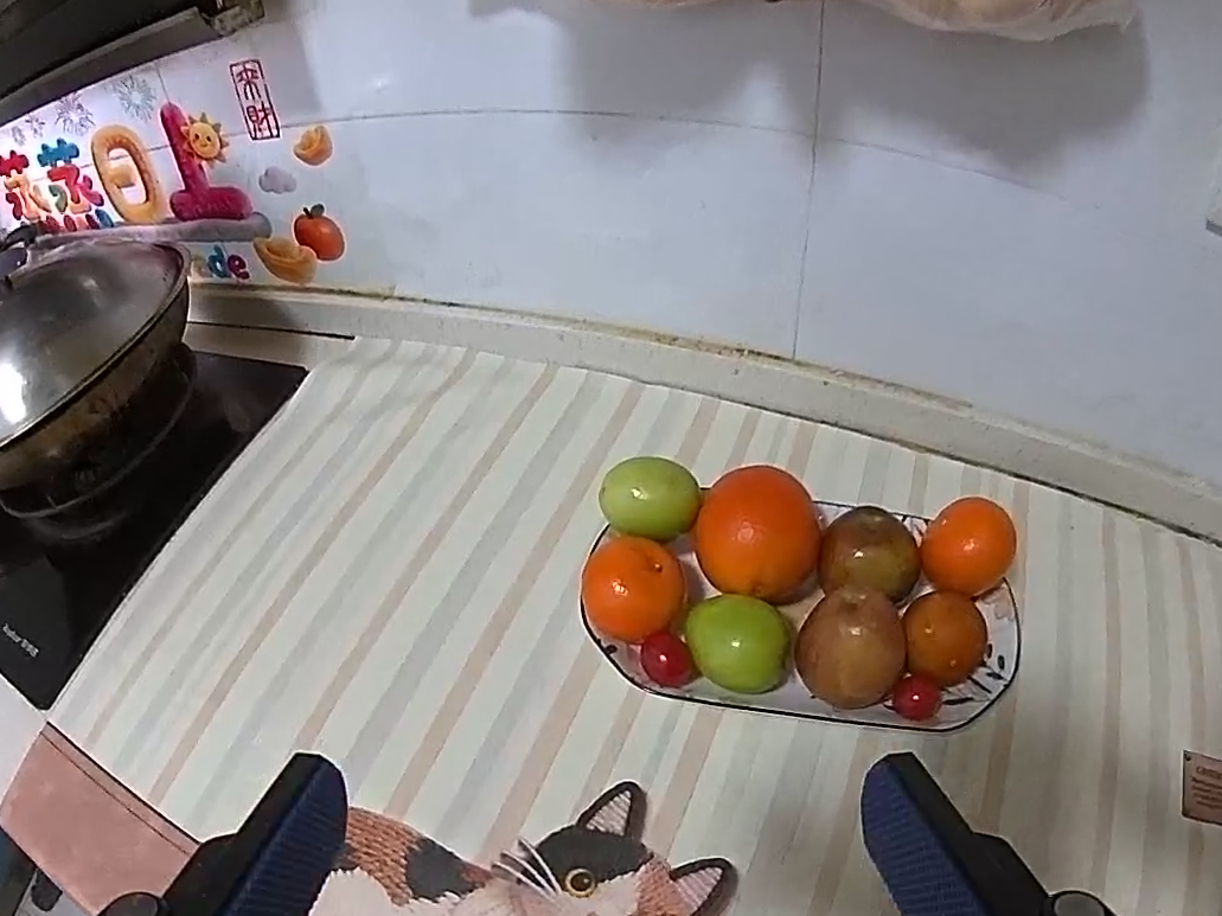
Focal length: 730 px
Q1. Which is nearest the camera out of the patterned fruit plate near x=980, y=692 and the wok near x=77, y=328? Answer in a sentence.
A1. In this photo, of the patterned fruit plate near x=980, y=692 and the wok near x=77, y=328, the one closer to the camera is the patterned fruit plate.

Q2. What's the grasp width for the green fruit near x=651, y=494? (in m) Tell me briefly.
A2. The green fruit near x=651, y=494 measures 0.059m across.

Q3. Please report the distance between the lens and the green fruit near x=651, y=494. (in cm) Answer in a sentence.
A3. The green fruit near x=651, y=494 appears at a camera distance of 43.2cm.

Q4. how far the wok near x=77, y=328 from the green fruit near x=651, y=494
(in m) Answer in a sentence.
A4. The Euclidean distance from the wok near x=77, y=328 to the green fruit near x=651, y=494 measures 0.476m.

